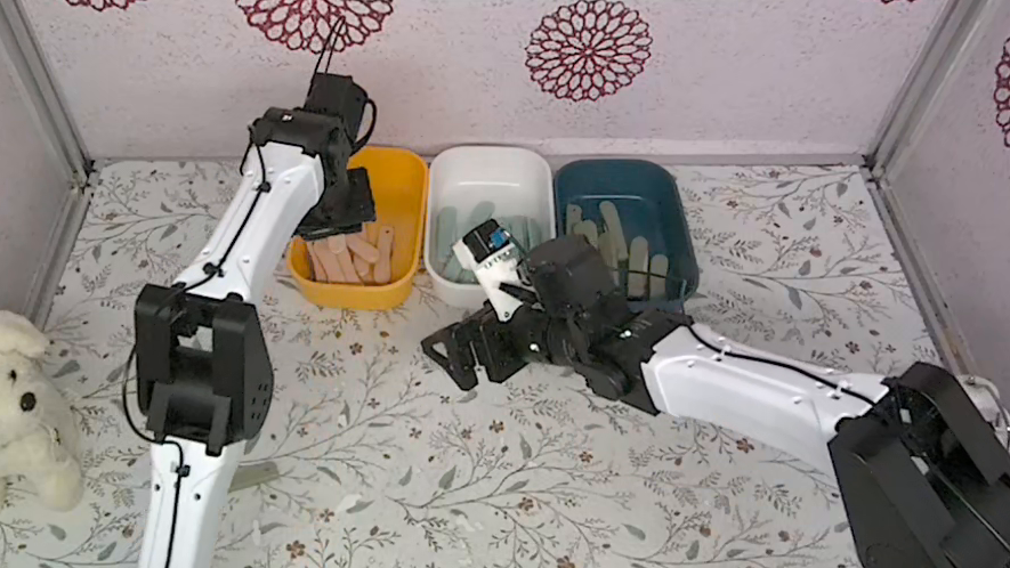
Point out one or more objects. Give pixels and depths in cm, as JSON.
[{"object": "dark teal storage box", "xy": [649, 196], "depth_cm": 116.3}]
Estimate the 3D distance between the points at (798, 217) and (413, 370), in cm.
58.0
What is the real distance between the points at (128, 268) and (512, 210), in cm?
52.2
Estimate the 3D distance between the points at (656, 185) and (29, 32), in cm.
84.3
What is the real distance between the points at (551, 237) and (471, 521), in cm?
33.9
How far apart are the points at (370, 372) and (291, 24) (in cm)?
46.4
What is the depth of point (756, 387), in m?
0.577
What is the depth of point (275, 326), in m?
1.060
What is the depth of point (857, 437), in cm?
49.5
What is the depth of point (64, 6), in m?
1.073
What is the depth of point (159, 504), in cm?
66.6
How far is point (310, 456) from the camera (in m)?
0.952
